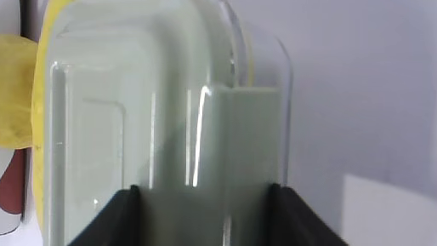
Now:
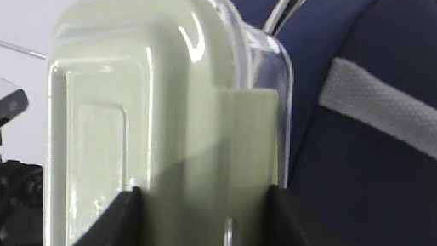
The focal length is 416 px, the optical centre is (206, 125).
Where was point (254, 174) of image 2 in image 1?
moved
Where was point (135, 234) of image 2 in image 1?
on the gripper
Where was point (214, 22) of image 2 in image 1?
moved
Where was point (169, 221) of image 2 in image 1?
moved
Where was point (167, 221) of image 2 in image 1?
moved
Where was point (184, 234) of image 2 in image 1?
moved
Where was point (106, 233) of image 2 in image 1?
on the gripper
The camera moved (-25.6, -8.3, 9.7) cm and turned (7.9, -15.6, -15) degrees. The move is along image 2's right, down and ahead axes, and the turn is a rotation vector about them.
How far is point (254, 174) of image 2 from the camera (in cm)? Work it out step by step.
In image 1: it moved, so can't triangulate
Estimated depth ≈ 10.2 cm
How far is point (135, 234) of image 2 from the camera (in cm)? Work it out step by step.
In image 1: it moves with the camera, so can't triangulate
Estimated depth ≈ 10.1 cm
